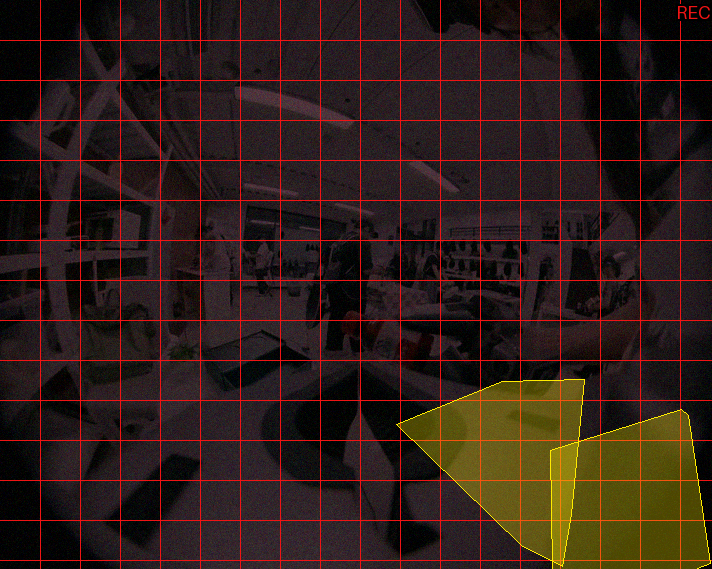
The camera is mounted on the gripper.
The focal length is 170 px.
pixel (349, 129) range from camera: 5.2ft.
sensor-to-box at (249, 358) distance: 1.4ft.
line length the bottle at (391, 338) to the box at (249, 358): 1.5ft.
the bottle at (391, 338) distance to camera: 0.5ft.
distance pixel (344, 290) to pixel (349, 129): 6.3ft.
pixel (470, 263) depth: 10.1ft.
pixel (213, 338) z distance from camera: 5.2ft.
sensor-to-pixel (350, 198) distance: 13.2ft.
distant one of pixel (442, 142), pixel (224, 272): Pixel (224, 272).
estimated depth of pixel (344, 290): 5.1ft.
